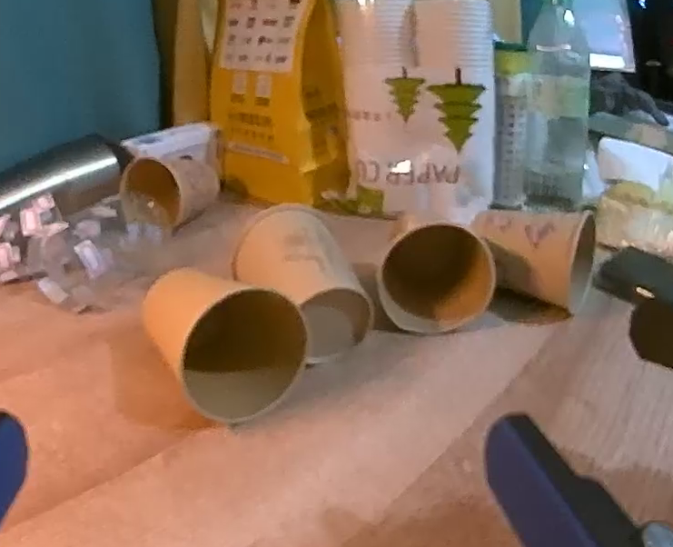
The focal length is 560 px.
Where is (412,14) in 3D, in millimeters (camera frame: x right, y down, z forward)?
(74, -227, 455)

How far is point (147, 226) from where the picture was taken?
39.3 cm

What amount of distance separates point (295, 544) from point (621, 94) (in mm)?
568

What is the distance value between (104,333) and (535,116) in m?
0.415

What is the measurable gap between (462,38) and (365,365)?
301mm

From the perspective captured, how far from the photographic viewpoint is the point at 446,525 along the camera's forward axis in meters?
0.210

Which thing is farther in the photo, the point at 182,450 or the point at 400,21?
the point at 400,21

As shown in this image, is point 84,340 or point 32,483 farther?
point 84,340

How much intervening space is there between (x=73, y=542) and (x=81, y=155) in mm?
373

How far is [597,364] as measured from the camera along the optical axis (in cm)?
31.3

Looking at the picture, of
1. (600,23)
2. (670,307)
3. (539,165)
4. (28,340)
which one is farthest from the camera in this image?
(600,23)

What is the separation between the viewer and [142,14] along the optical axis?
507 mm

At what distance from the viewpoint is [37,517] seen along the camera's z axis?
193 mm

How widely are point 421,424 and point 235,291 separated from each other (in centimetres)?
11.3

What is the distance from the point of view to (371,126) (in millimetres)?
495

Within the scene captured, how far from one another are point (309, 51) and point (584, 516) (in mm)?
491

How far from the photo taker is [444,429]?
0.871 ft

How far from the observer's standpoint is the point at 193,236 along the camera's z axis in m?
0.491

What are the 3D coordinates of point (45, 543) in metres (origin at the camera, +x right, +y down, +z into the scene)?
(-0.112, 0.110, 0.182)

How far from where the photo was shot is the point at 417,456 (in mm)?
248

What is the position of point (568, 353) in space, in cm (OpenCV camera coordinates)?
(14.6, 4.9, 32.5)

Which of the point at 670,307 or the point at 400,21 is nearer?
the point at 670,307

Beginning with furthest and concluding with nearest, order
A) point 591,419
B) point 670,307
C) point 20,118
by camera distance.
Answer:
point 20,118 > point 591,419 > point 670,307
